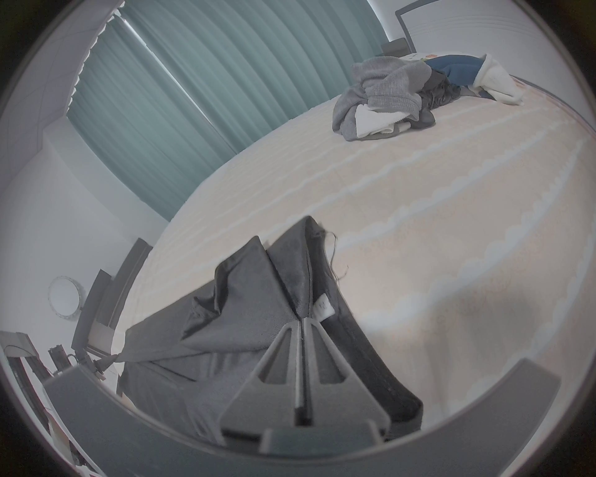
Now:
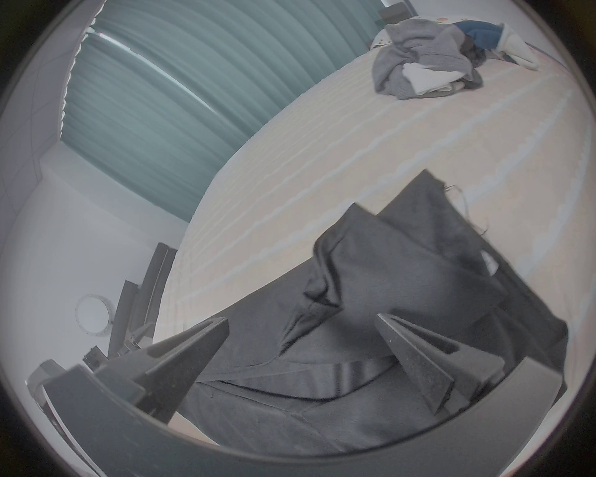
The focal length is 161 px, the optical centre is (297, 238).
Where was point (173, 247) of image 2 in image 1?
[150, 244]
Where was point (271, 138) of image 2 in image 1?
[248, 159]
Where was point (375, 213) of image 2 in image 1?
[267, 246]
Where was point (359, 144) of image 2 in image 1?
[289, 182]
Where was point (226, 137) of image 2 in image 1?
[217, 147]
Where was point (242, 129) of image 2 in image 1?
[234, 142]
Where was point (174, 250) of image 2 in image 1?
[150, 247]
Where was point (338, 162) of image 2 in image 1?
[269, 197]
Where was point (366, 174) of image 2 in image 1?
[278, 212]
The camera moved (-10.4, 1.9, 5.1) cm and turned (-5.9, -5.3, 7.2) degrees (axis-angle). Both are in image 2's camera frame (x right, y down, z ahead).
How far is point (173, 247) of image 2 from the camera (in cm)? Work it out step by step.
Same point in image 1: (150, 244)
Lens distortion: too large to triangulate
Depth ≈ 203.6 cm
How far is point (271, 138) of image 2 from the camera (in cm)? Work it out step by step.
Same point in image 1: (248, 159)
Lens distortion: too large to triangulate
Depth ≈ 62.9 cm
